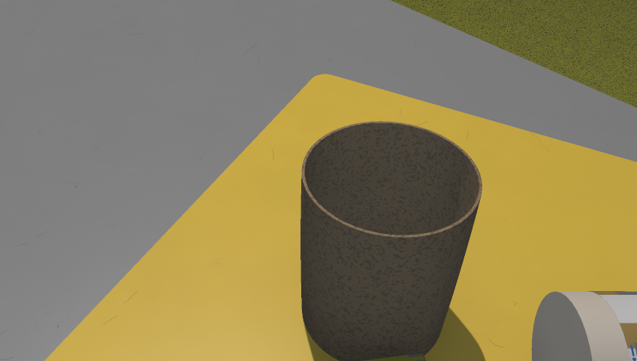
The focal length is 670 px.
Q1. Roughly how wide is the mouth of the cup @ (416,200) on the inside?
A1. approx. 7.6 centimeters

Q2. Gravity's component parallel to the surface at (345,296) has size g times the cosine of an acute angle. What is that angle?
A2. approx. 1 deg

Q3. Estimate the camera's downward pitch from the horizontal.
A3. approx. 40 deg

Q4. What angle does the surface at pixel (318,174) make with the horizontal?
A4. approx. 89 deg

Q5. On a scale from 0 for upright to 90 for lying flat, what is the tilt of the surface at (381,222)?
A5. approx. 2 deg

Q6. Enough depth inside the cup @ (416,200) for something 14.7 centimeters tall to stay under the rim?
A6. no

